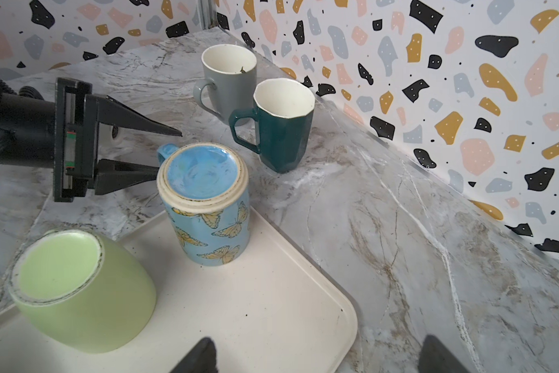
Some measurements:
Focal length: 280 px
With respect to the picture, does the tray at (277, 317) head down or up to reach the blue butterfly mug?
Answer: up
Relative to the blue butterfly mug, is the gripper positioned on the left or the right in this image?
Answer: right
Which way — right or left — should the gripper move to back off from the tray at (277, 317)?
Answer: right
